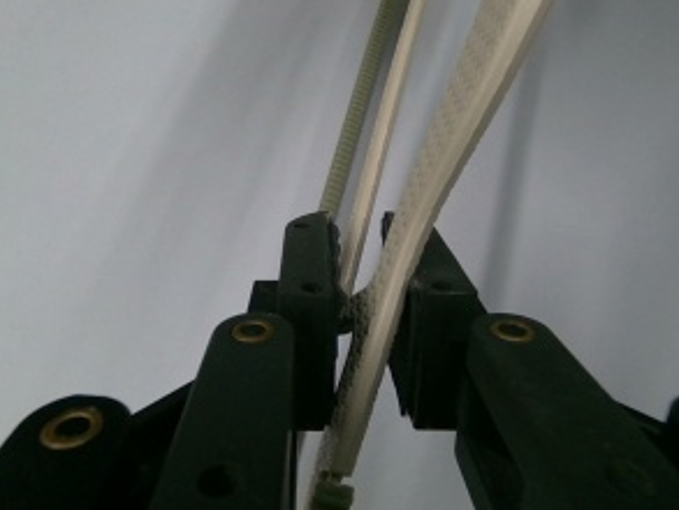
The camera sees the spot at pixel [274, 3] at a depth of 235mm.
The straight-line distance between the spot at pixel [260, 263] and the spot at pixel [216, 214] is 30mm.
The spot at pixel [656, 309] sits 138mm from the camera.
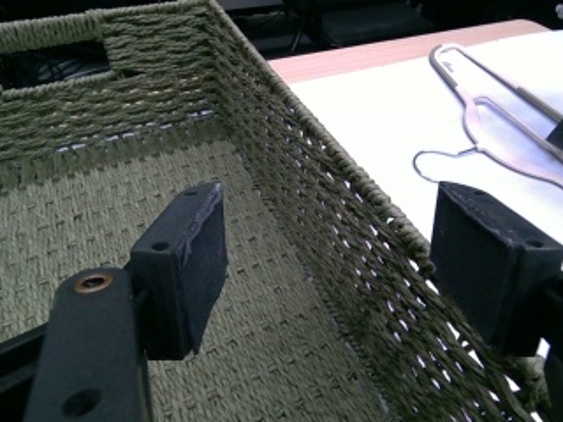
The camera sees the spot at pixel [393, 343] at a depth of 188mm.
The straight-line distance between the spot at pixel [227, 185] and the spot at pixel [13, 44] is 184mm.
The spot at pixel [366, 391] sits 218mm from the camera.
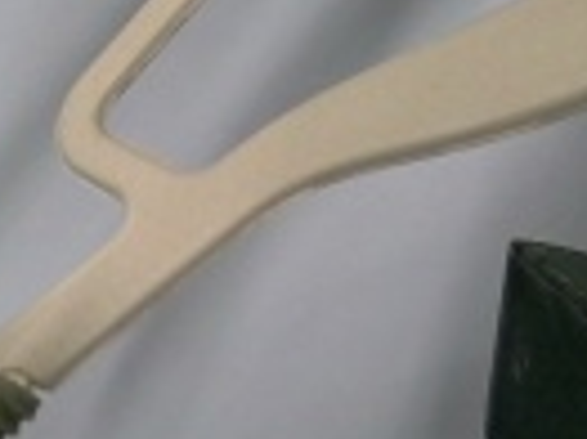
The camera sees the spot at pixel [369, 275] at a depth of 179mm.
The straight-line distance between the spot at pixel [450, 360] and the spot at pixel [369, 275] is 23mm.
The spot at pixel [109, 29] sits 240mm from the camera.
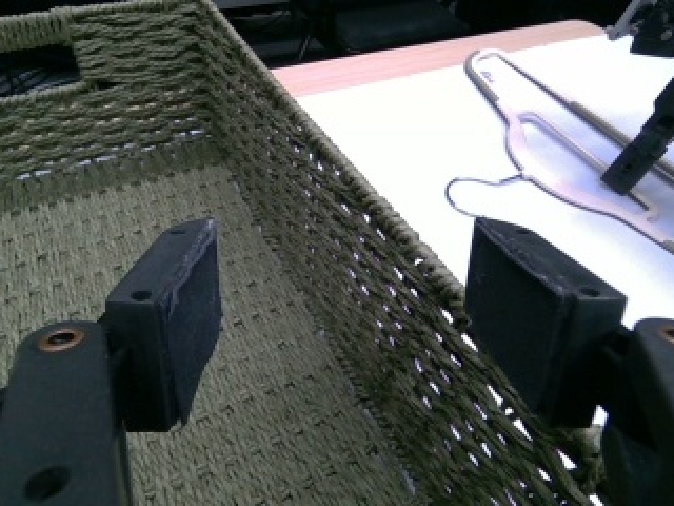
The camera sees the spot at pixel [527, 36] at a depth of 639mm.
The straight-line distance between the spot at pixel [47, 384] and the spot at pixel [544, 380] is 80mm.
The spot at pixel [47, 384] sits 60mm from the camera.
